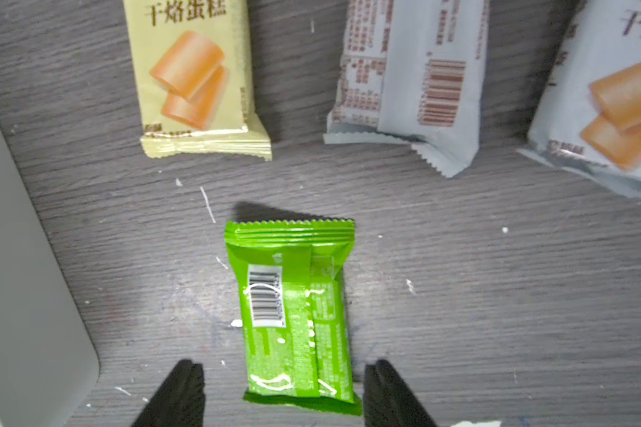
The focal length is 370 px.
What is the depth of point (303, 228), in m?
0.156
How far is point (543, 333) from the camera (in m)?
0.152
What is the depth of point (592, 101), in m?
0.117
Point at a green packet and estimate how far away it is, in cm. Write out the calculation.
Location: (285, 256)
Edge pixels: (289, 221), (296, 406)
Apparent size = √((296 - 289)² + (406 - 221)²) = 185 px
True size ≈ 7.8 cm
Distance from the camera = focal length × true size / apparent size = 370 × 7.8 / 185 = 15.6 cm
